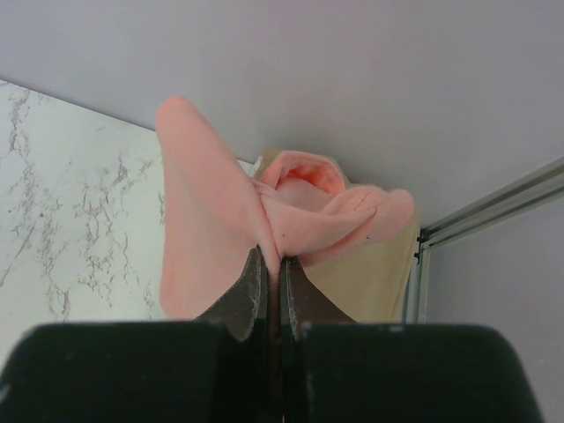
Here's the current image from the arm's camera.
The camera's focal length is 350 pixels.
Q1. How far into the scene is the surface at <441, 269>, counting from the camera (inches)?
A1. Around 22 in.

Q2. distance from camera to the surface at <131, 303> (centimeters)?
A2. Somewhere near 44 cm.

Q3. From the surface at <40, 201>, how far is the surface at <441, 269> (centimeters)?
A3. About 60 cm.

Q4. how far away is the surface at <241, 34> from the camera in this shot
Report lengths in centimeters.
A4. I'd say 34 cm.

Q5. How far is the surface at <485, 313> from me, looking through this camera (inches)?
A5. It's roughly 18 in from the lens.

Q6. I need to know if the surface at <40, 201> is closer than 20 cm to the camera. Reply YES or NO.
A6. NO

